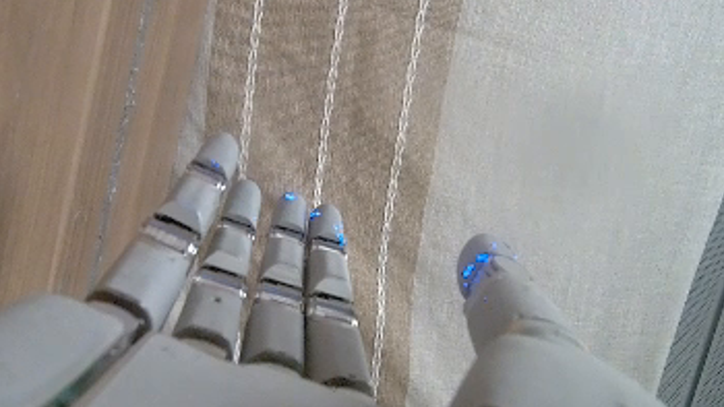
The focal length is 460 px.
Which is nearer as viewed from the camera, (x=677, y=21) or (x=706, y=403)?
(x=677, y=21)

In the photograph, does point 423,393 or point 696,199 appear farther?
point 696,199

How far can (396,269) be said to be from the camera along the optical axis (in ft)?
2.14

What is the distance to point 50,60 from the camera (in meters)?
0.20

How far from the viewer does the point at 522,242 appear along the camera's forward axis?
68.8 centimetres

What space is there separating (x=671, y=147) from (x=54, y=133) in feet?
2.54

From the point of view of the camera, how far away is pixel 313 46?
61.1 cm

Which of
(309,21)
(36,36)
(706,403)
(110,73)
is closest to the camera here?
(36,36)

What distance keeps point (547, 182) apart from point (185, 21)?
1.672 ft

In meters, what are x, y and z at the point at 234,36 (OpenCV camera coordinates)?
(-0.162, -0.192, 0.590)

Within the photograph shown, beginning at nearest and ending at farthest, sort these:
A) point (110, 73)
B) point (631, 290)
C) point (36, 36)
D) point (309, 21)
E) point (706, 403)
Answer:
point (36, 36)
point (110, 73)
point (309, 21)
point (631, 290)
point (706, 403)

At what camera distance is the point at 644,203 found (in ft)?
2.37

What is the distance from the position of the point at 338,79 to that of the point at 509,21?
0.24 m

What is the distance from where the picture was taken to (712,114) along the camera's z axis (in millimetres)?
729

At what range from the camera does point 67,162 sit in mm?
240

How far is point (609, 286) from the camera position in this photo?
0.72 m

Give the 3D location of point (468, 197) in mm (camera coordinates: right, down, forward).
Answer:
(145, -5, 667)

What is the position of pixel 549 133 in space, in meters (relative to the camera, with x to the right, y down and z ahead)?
(0.255, -0.086, 0.684)

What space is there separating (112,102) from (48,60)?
0.10m

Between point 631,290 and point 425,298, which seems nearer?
point 425,298

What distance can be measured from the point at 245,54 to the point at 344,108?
0.461 feet

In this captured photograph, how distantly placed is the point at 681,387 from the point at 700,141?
889 mm

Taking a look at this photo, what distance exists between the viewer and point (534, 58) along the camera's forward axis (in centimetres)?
67.1
